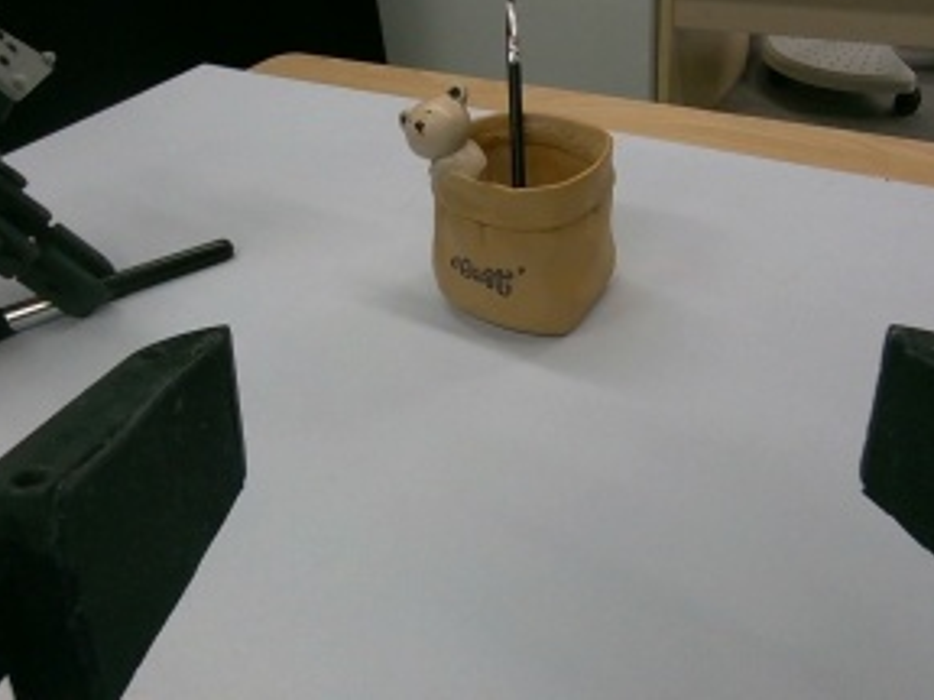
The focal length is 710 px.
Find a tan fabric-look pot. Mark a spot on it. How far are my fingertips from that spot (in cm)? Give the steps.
Where the fingertips would meet: at (544, 351), depth ≈ 11.2 cm
Tan fabric-look pot: at (520, 238), depth ≈ 28.4 cm
Forward = object depth - fingertip depth = 28.4 - 11.2 = 17.2 cm
Right of the fingertips ≈ 0.4 cm
Down from the fingertips ≈ -3.6 cm
Distance = sqrt(forward^2 + right^2 + down^2) = sqrt(17.2^2 + 0.4^2 + (-3.6)^2) = 17.6 cm
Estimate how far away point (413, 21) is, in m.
1.779
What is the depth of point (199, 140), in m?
0.542
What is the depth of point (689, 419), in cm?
27.0
